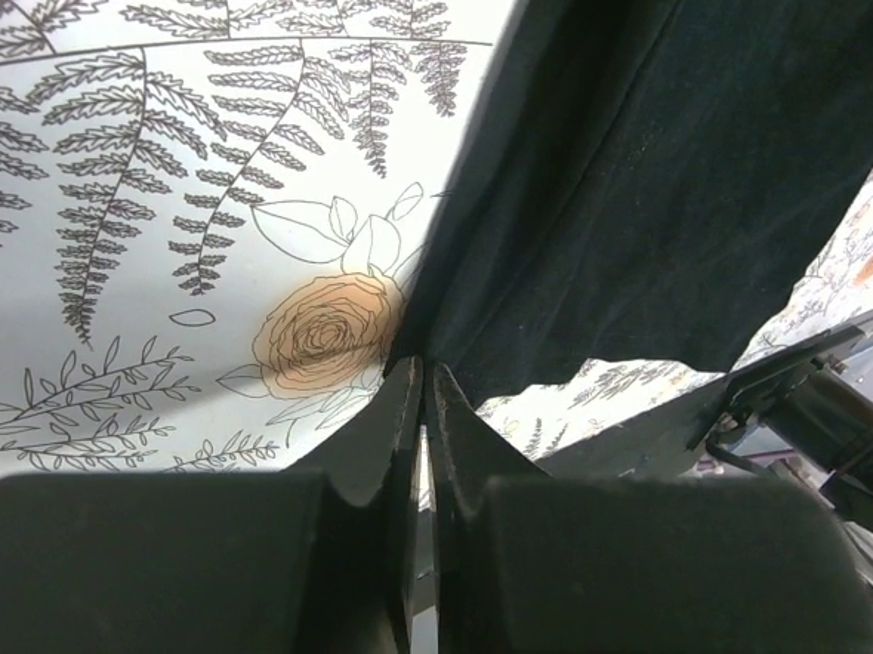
* **L/R of the black fabric at (x=687, y=117) w.r.t. gripper:** right
* **forward distance from the gripper tips along the tool axis to the black fabric at (x=687, y=117):** 6.1 centimetres
